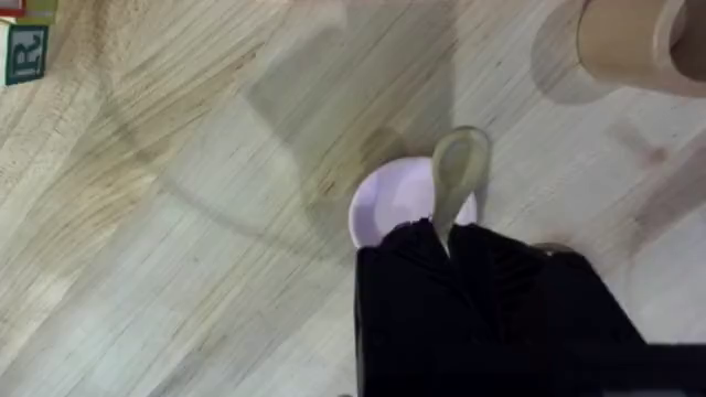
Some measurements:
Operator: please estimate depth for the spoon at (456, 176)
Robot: 20.0 centimetres
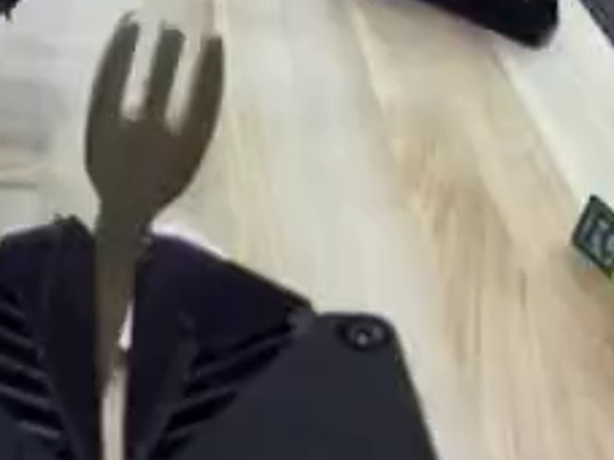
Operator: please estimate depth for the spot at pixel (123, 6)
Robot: 60.9 centimetres
